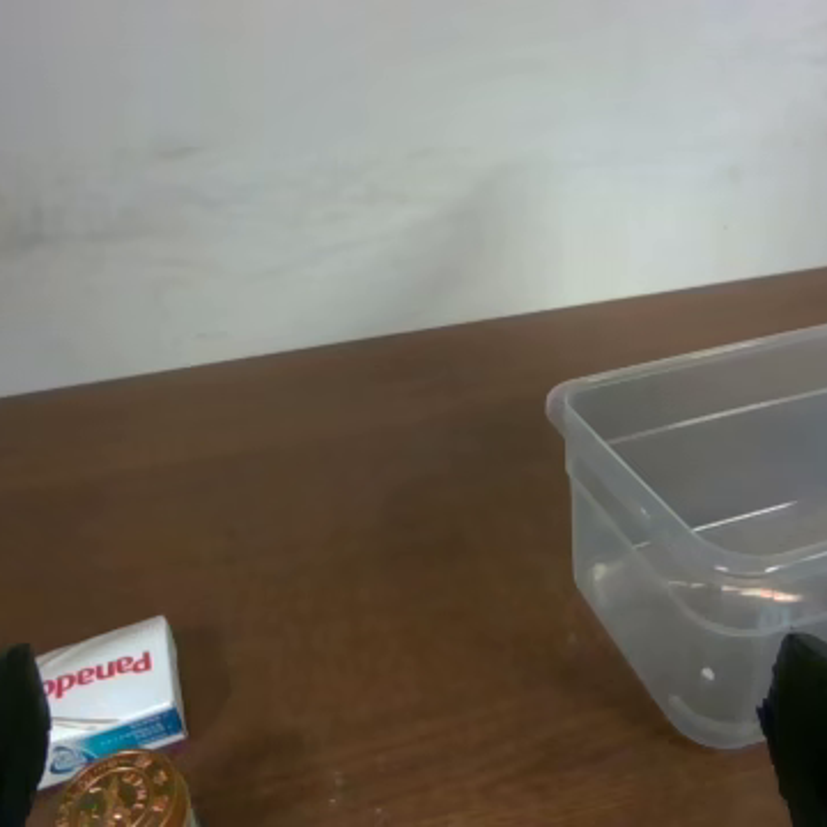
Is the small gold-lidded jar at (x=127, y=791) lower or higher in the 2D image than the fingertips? lower
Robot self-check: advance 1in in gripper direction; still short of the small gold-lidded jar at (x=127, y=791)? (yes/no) yes
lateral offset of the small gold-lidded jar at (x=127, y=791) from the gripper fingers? 0.084m left
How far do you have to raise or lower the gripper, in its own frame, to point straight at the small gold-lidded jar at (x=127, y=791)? 0.126m down
